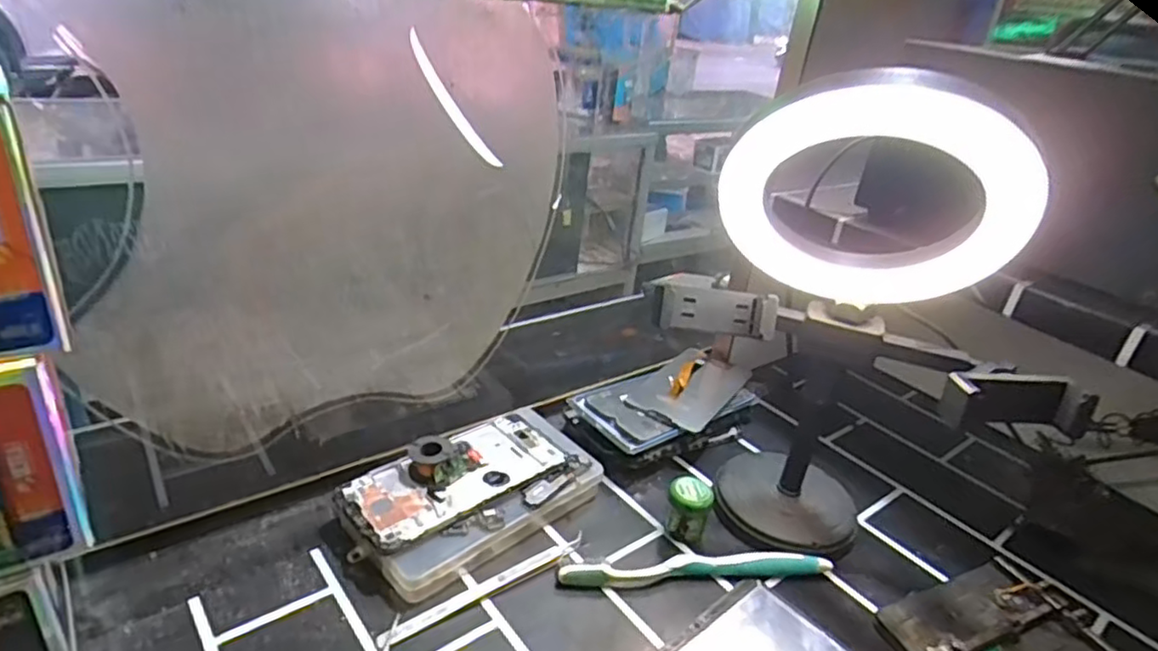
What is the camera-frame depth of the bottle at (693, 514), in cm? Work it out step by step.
Edge pixels: (690, 474), (690, 545)
Actual size parallel to the image plane ≈ 5.0 cm
Size in the image = 545 - 474 = 71 px
Focal length ≈ 670 px
Depth = focal length * actual size / size in the image = 670 * 5.0 / 71 = 47.2 cm
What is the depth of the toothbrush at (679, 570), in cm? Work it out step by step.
Edge pixels: (556, 579), (827, 560)
Actual size parallel to the image plane ≈ 18.1 cm
Size in the image = sqrt((827 - 556)^2 + (579 - 560)^2) = 272 px
Depth = focal length * actual size / size in the image = 670 * 18.1 / 272 = 44.6 cm
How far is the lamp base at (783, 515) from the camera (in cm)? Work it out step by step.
Edge pixels: (714, 491), (857, 513)
Actual size parallel to the image plane ≈ 11.0 cm
Size in the image = sqrt((857 - 714)^2 + (513 - 491)^2) = 145 px
Depth = focal length * actual size / size in the image = 670 * 11.0 / 145 = 50.8 cm
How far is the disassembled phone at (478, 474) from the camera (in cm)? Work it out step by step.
Edge pixels: (345, 527), (562, 435)
Actual size parallel to the image plane ≈ 16.7 cm
Size in the image = sqrt((562 - 345)^2 + (527 - 435)^2) = 236 px
Depth = focal length * actual size / size in the image = 670 * 16.7 / 236 = 47.4 cm
